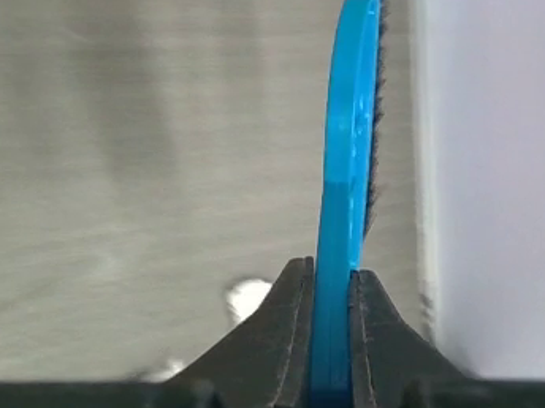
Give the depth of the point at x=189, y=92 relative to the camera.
38.3 cm.

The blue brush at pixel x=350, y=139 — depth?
13.5 cm.

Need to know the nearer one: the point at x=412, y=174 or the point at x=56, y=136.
The point at x=56, y=136.

